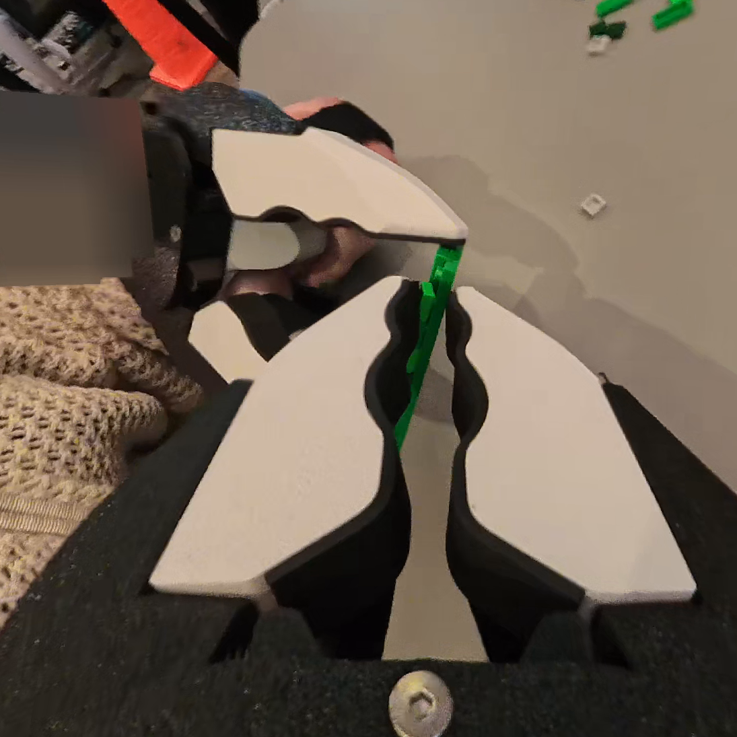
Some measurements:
Query: Which is closest to the camera between point (660, 549) and point (116, 358)?
Result: point (660, 549)
Query: Is it more than 1400 mm from the camera to point (37, 54)?
Result: yes
Query: Find which of point (273, 397) and point (212, 193) lies farther from the camera.
Result: point (212, 193)
Query: Point (116, 358) and point (6, 323): distance, in millimeters?
Result: about 63 mm
Query: Which would the camera see as farther away: point (6, 323) or point (698, 338)?
Result: point (6, 323)
Query: Any idea how far point (212, 193) is from point (37, 54), in millimeters?
Result: about 3519 mm
